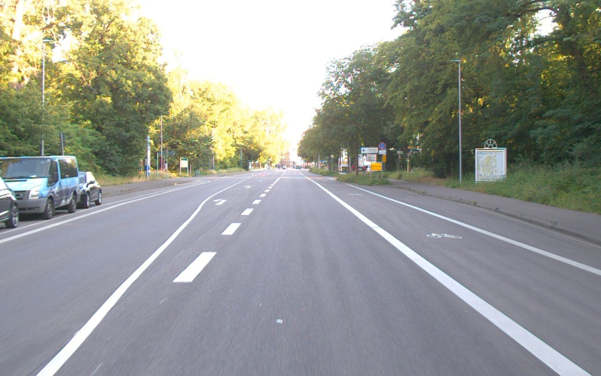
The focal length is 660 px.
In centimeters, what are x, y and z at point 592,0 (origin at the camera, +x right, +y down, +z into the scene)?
(771, -471, 1721)

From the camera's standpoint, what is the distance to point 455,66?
52380mm

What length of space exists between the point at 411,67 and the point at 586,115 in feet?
61.9

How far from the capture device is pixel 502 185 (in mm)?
34065

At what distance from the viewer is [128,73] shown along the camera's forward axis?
6027 centimetres

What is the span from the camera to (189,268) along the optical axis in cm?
957

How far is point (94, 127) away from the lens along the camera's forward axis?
6152 cm

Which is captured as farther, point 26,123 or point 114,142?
point 114,142

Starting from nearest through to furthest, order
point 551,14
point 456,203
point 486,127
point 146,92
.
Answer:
point 456,203
point 551,14
point 486,127
point 146,92

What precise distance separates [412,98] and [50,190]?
35.8m

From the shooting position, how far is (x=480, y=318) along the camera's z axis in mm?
6881

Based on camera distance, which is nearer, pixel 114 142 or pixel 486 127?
pixel 486 127

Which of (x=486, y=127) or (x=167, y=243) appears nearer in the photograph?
(x=167, y=243)

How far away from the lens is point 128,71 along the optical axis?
197ft

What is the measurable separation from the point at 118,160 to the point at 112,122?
3434mm

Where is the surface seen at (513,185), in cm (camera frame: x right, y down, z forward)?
(1048, -10, 3246)

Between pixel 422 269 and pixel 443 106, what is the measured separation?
135ft

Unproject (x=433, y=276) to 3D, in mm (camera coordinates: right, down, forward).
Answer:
(1854, 1183, 9222)

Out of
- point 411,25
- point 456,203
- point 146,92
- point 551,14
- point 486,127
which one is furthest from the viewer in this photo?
point 146,92

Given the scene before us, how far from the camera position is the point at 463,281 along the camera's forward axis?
8.85m

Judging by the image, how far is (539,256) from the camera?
1170cm

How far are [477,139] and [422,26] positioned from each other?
29.9 ft

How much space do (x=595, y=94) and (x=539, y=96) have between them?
692 cm
